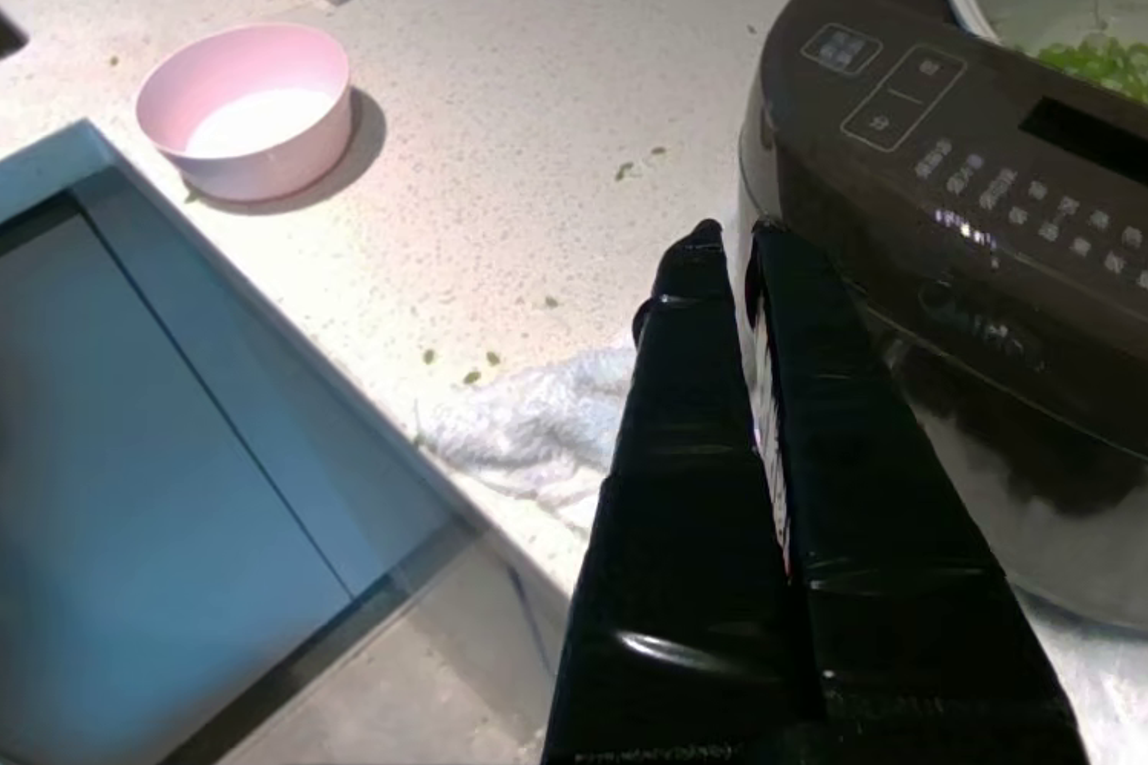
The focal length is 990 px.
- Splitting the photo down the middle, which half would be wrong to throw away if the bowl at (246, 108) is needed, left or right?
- Left
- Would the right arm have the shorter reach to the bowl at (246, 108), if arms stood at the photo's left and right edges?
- No
